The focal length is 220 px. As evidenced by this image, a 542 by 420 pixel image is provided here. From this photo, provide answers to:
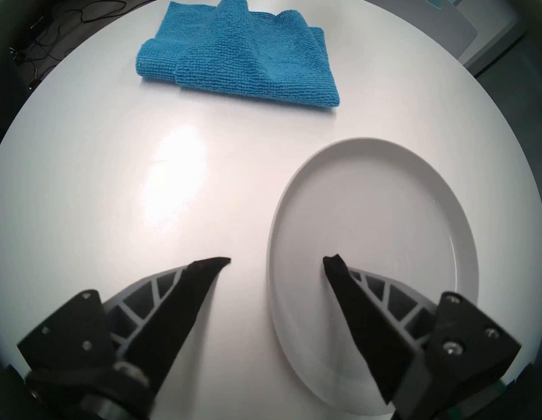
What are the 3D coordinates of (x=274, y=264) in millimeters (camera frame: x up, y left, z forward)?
(-31, -2, 123)

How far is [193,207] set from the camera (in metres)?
0.127

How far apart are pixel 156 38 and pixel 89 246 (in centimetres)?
16.8

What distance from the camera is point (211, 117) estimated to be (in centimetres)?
14.6

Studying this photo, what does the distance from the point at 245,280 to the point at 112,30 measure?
241mm

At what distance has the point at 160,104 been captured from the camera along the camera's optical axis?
0.455 ft

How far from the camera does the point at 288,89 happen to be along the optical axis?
15.1 cm

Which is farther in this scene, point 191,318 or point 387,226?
point 387,226

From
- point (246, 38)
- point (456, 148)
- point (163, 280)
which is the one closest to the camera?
point (163, 280)

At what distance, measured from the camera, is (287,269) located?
4.95 inches

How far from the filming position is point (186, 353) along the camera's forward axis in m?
0.104

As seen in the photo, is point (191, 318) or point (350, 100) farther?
point (350, 100)

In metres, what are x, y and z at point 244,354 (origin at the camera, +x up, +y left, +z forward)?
(-0.080, 0.015, 0.112)

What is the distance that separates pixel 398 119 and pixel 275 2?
198mm

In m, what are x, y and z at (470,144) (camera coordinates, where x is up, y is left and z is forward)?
(0.087, -0.269, 0.240)

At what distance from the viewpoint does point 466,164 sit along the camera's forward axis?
0.727 feet

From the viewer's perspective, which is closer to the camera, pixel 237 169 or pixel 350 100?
pixel 237 169

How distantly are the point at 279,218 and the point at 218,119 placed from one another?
0.083 m

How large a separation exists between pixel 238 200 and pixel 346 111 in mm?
132

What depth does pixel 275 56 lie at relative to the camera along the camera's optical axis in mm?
165

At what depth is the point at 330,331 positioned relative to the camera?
123 millimetres

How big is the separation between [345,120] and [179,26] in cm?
16.9

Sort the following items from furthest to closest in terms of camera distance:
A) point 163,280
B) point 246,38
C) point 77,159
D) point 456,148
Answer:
1. point 456,148
2. point 246,38
3. point 77,159
4. point 163,280
